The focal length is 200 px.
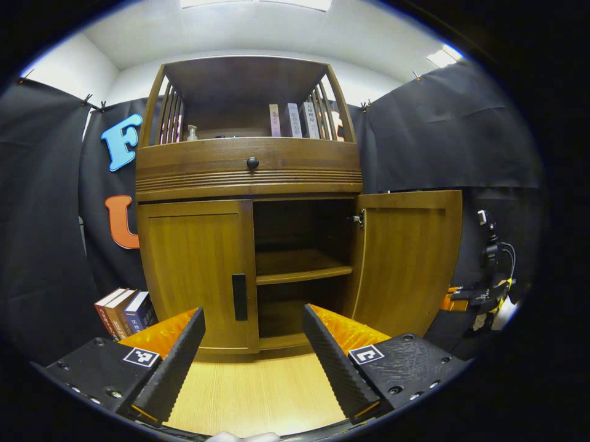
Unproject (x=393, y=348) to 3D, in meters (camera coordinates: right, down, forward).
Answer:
(0.056, 0.072, 0.071)

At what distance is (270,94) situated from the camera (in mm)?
658

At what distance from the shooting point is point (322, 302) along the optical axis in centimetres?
71.0

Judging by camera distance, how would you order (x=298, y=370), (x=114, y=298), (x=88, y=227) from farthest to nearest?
1. (x=88, y=227)
2. (x=298, y=370)
3. (x=114, y=298)

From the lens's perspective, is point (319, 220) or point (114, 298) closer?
point (114, 298)

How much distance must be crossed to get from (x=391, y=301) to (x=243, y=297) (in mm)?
336

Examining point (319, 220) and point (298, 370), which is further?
point (319, 220)

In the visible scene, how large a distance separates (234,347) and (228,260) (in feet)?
1.097

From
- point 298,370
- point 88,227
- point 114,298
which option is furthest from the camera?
point 88,227

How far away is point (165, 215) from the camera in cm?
35.5

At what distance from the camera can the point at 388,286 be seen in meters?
0.374

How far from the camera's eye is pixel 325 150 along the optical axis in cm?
45.5

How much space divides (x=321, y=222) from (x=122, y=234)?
0.911 meters

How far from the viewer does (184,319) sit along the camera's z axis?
0.108 meters

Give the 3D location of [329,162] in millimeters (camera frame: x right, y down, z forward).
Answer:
(89, -161, 458)

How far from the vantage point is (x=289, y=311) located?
718mm

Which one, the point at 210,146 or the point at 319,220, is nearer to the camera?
the point at 210,146

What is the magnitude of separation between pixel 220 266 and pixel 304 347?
0.493m

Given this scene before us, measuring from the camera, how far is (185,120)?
656 millimetres

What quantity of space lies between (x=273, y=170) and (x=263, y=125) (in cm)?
50.6

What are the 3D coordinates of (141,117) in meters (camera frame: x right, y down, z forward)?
(-0.750, -0.633, 0.648)

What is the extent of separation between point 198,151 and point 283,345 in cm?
67.0

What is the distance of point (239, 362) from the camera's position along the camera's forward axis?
48.1cm
